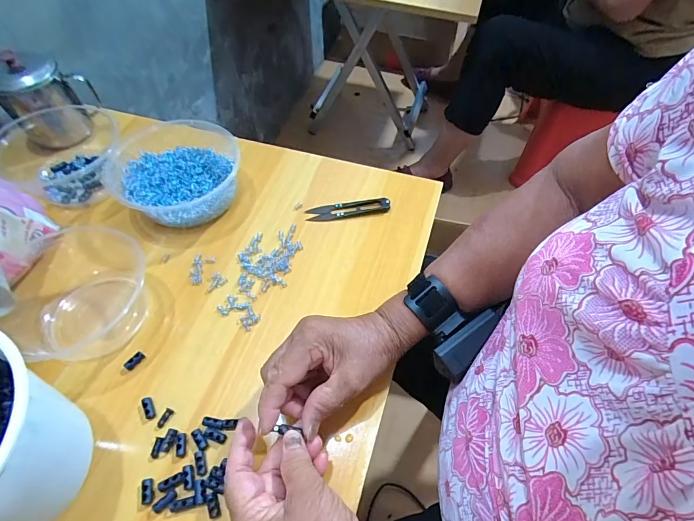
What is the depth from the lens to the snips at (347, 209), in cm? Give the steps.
Edges: (306, 213), (390, 201)
Physical size parallel to the image plane ≈ 10.6 cm
Size in pixels = √((390 − 306)² + (213 − 201)²) = 85 px
Focal length ≈ 380 px
Depth = focal length × physical size ÷ size in pixels = 380 × 10.6 ÷ 85 = 47.4 cm
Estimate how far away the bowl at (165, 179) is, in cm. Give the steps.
Edges: (101, 173), (237, 173)
Physical size parallel to the image plane ≈ 16.8 cm
Size in pixels = 237 − 101 = 136 px
Depth = focal length × physical size ÷ size in pixels = 380 × 16.8 ÷ 136 = 46.9 cm
